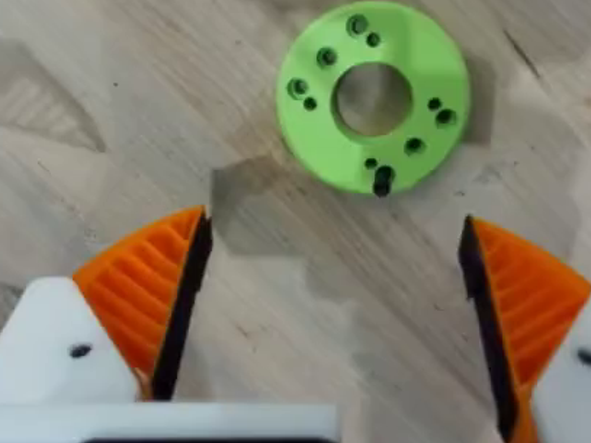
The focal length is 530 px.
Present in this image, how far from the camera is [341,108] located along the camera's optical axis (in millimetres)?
262

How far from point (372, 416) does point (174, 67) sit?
22.9 centimetres

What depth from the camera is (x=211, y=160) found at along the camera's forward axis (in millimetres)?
281

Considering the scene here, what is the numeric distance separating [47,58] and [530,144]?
0.246 metres

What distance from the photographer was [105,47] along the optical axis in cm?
26.8

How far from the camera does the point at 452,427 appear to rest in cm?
31.9

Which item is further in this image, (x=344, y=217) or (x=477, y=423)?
(x=477, y=423)

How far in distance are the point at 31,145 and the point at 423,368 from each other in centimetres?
24.9

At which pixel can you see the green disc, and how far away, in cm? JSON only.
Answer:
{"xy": [373, 92], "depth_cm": 25.6}

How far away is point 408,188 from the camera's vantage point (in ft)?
0.893

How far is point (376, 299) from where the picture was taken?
29.7 cm

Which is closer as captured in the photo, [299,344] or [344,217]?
[344,217]

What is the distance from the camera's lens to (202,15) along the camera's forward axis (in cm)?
25.7

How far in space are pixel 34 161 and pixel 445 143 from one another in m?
0.216

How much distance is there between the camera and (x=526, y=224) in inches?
10.66

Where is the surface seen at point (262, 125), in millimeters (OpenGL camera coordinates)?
(-17, 49, -271)

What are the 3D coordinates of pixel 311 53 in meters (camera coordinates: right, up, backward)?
(0.007, 0.076, -0.237)
